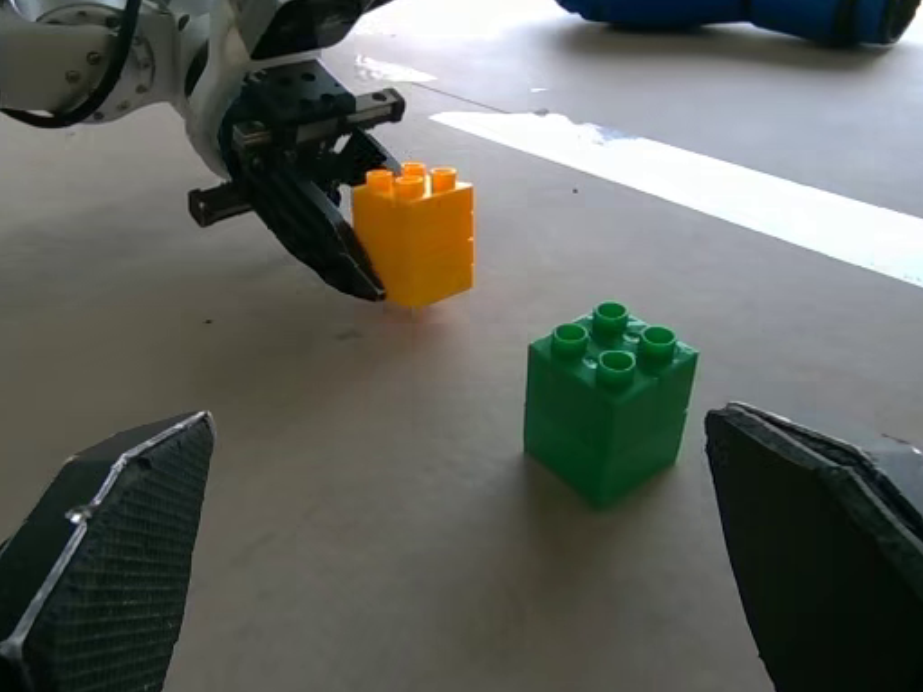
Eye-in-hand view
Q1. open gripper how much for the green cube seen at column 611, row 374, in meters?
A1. 0.04 meters

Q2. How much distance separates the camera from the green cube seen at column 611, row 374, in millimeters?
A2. 170 millimeters

